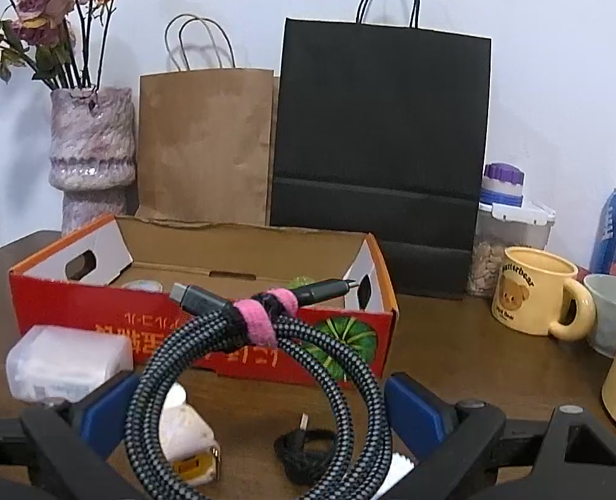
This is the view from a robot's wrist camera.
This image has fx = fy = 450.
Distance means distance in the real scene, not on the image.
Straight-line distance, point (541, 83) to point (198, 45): 510 millimetres.
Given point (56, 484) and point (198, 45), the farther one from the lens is point (198, 45).
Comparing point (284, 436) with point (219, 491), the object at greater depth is point (284, 436).
